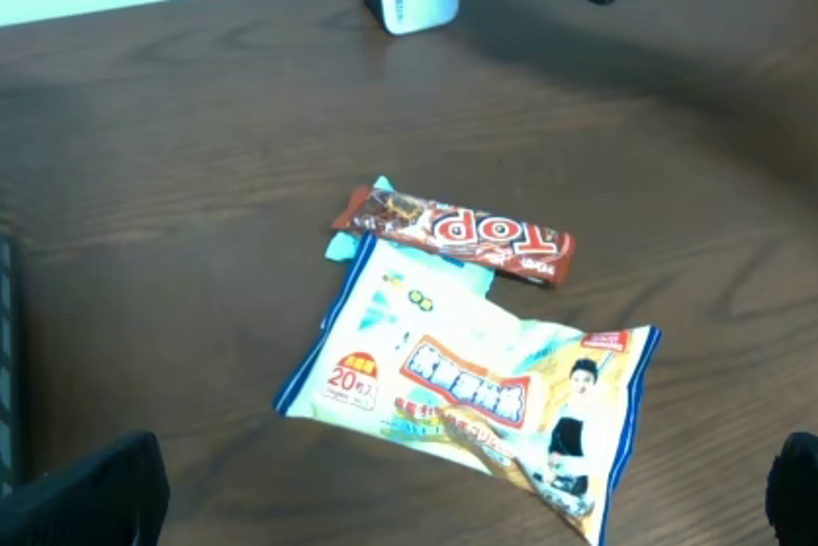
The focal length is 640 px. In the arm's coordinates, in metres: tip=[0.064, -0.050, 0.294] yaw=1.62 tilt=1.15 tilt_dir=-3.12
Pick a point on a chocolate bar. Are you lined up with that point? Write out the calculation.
Chocolate bar: at (458, 233)
Spot straight below the gripper: below the picture
Error right in the picture ≈ 0.013 m
Error up in the picture ≈ 0.279 m
Picture right, in the arm's axes = (cos(yaw), sin(yaw)) = (cos(1.62), sin(1.62)) = (-0.049, 0.999)
Picture up, in the arm's axes = (-sin(yaw), cos(yaw)) = (-0.999, -0.049)
Move = error right × picture right + error up × picture up = 0.013 × (-0.049, 0.999) + 0.279 × (-0.999, -0.049) = (-0.279, -0.001) m
Goal = tip + move = (0.064, -0.050) + (-0.279, -0.001) = (-0.215, -0.051) m
Length of the move = √((-0.279)² + (-0.001)²) = 0.279 m
Lined up (within 0.02 m)? 0.279 ≥ 0.02, so no
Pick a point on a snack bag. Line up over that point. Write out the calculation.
Snack bag: at (478, 378)
Spot straight below the gripper: below the picture
Error right in the picture ≈ 0.027 m
Error up in the picture ≈ 0.159 m
Picture right, in the arm's axes = (cos(yaw), sin(yaw)) = (cos(1.62), sin(1.62)) = (-0.049, 0.999)
Picture up, in the arm's axes = (-sin(yaw), cos(yaw)) = (-0.999, -0.049)
Move = error right × picture right + error up × picture up = 0.027 × (-0.049, 0.999) + 0.159 × (-0.999, -0.049) = (-0.160, 0.019) m
Goal = tip + move = (0.064, -0.050) + (-0.160, 0.019) = (-0.096, -0.031) m
Length of the move = √((-0.160)² + 0.019²) = 0.161 m
Lined up before moving (within 0.02 m)? 0.161 ≥ 0.02, so no
